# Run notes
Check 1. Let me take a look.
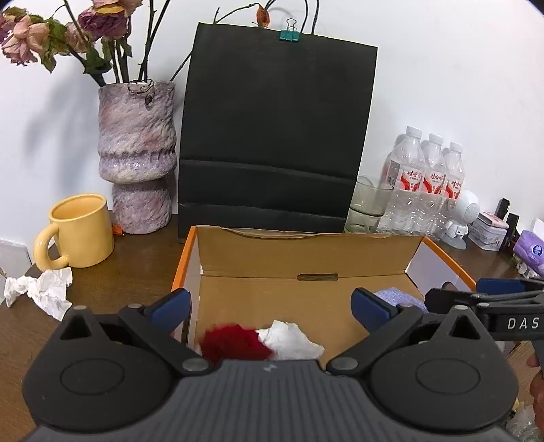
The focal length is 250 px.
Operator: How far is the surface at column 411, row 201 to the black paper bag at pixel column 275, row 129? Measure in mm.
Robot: About 309 millimeters
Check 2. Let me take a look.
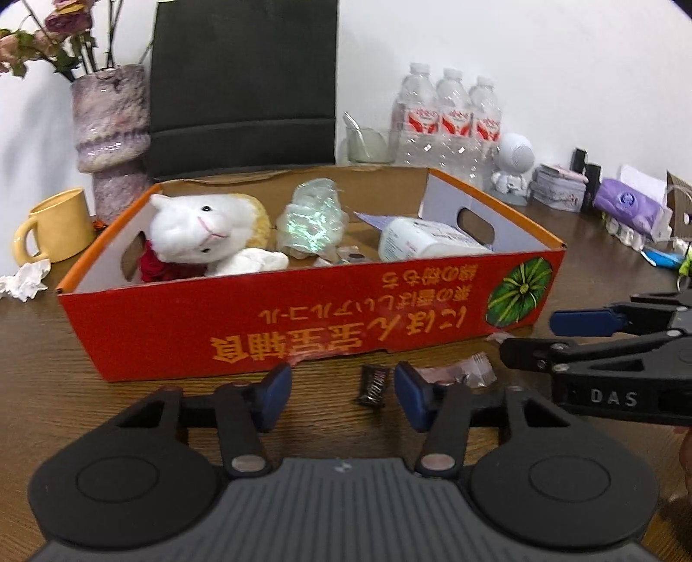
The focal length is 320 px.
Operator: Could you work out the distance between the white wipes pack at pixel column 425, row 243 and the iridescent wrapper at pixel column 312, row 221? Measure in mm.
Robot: About 111 millimeters
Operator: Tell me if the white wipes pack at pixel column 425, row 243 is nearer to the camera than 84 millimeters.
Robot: No
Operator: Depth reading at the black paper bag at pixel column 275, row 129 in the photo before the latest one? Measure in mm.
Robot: About 321 millimeters
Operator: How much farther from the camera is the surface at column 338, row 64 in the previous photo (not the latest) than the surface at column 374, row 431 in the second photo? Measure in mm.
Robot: 125 millimeters
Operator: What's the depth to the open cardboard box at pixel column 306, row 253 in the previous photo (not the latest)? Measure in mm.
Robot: About 316 millimeters
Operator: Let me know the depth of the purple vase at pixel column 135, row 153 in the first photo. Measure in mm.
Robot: About 307 millimeters
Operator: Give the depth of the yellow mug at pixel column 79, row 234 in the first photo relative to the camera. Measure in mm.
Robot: About 262 millimeters
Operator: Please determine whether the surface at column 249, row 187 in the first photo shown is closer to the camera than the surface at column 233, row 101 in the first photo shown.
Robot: No
